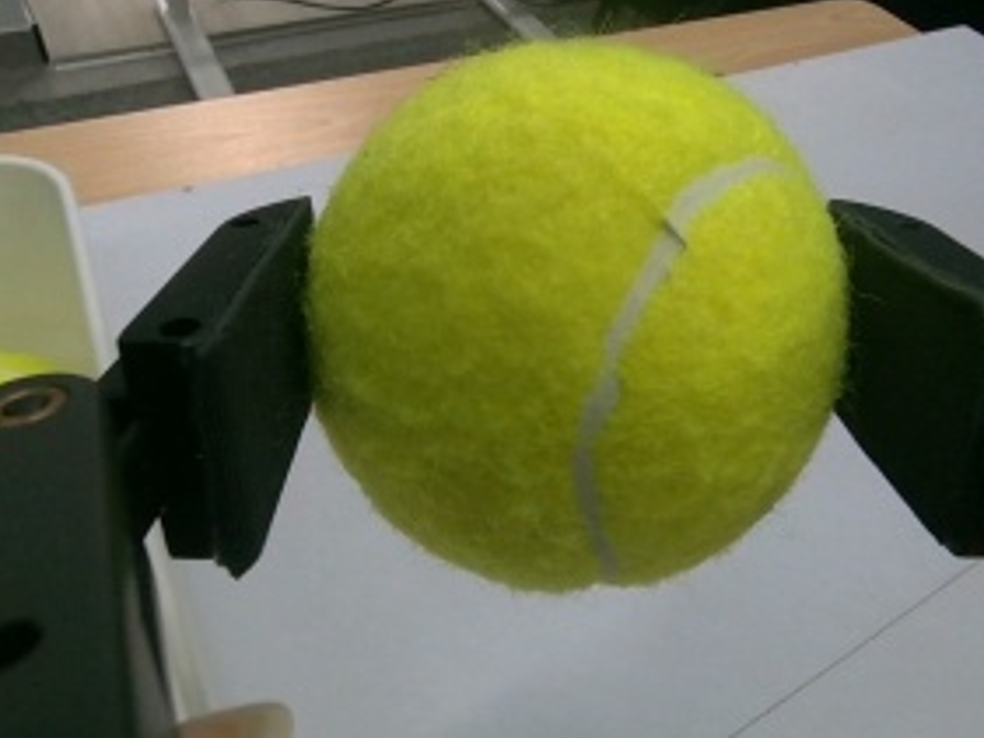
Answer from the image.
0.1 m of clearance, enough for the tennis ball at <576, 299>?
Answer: yes
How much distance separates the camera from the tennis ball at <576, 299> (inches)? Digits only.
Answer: 2.5
